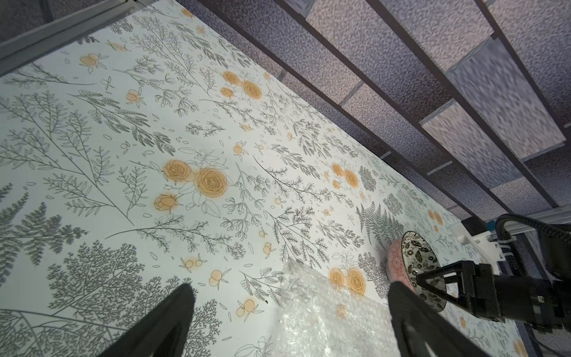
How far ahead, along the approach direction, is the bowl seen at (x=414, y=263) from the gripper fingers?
20.9 centimeters
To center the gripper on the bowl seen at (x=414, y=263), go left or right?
right
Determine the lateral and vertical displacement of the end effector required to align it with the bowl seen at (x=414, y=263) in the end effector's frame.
23.9 centimeters to the right; 22.1 centimeters down
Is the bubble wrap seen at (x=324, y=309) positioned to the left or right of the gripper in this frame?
right
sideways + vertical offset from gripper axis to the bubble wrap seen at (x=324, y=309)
4.8 centimeters to the right; 17.8 centimeters down
